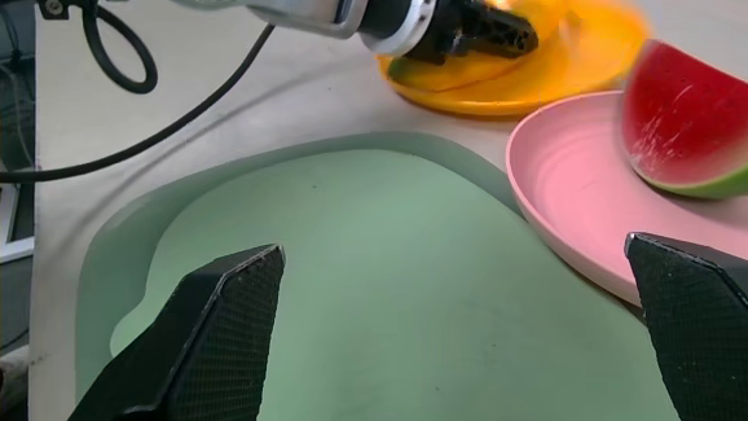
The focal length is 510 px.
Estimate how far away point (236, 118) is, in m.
0.345
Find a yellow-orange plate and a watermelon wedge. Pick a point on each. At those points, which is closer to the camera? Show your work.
Yellow-orange plate: at (585, 57), depth ≈ 38.6 cm
Watermelon wedge: at (705, 134), depth ≈ 23.9 cm
Compare the depths: 23.9 < 38.6
Closer to the camera: watermelon wedge
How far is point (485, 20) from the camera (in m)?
0.323
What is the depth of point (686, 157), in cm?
24.8
